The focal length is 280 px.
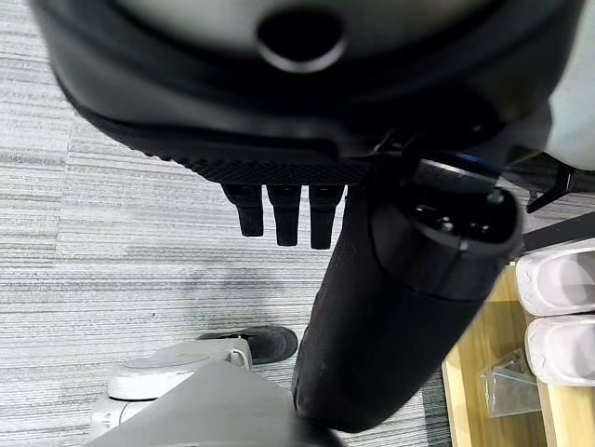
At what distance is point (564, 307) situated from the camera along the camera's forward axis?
333mm

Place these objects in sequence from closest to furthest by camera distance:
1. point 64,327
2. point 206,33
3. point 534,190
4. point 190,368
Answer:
point 206,33
point 190,368
point 64,327
point 534,190

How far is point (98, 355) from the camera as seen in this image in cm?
48.0

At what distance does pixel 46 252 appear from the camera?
1.590 feet

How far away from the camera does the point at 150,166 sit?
54.2cm

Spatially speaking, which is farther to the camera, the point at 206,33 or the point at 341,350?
the point at 341,350

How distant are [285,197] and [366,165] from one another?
2.72 inches

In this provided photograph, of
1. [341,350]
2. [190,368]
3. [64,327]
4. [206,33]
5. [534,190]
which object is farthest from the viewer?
[534,190]

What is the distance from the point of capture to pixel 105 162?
52.5 centimetres

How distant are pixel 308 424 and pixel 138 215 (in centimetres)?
55.0

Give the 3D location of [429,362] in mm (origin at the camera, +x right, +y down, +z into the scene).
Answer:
(26, 28, 63)

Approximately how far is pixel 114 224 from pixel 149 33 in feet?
1.909

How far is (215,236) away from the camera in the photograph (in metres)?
0.547

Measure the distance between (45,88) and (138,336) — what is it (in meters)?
0.491

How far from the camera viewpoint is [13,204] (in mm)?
482

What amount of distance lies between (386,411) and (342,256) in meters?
0.044

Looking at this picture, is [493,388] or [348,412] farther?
[493,388]

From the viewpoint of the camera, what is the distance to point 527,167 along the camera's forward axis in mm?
781

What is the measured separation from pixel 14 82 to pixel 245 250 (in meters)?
0.524

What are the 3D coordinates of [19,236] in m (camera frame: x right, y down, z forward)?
(-0.500, 0.001, 0.478)

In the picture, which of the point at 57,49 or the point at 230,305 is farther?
the point at 230,305

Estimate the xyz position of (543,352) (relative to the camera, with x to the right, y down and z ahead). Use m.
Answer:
(0.280, 0.141, 0.341)

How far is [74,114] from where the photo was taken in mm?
525
